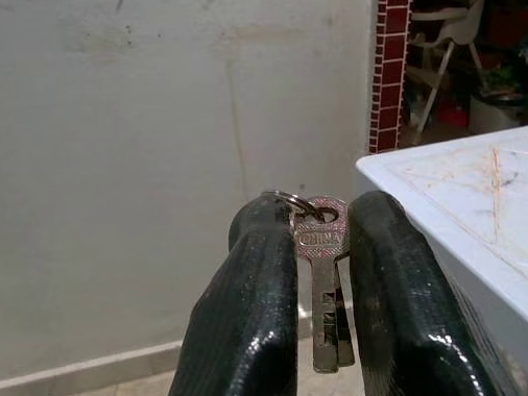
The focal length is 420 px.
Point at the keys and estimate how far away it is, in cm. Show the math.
Location: (322, 286)
Opposite edges: (318, 197), (326, 372)
Size in the image = √((326 - 318)² + (372 - 197)²) = 175 px
Physical size ≈ 4.1 cm
Depth = focal length · physical size / size in the image = 420 · 4.1 / 175 = 9.8 cm
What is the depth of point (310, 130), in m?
0.920
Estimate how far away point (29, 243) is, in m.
0.877
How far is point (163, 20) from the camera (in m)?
0.763
